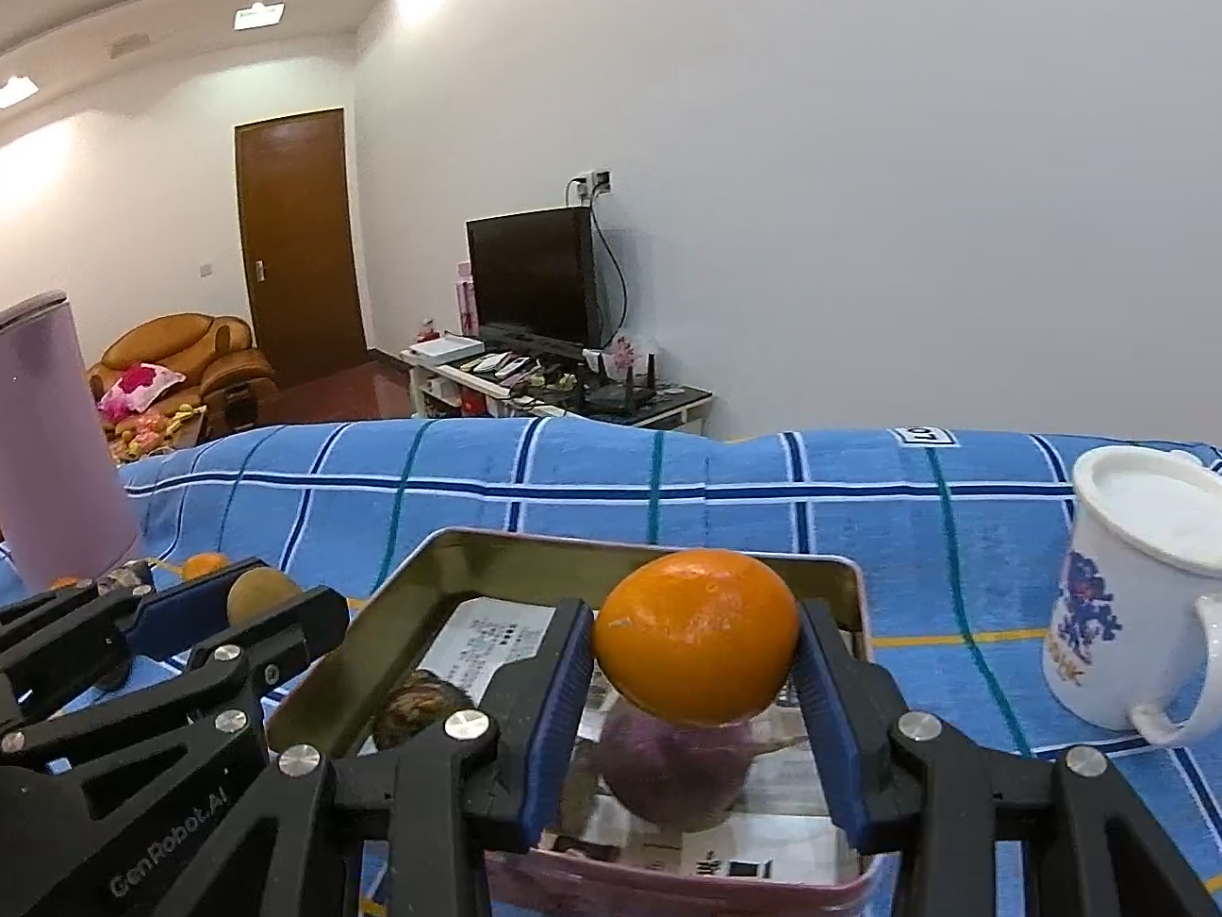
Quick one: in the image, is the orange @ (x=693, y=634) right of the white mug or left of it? Left
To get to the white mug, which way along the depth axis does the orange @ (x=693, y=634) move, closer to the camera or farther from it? Farther
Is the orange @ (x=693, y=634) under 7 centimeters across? Yes
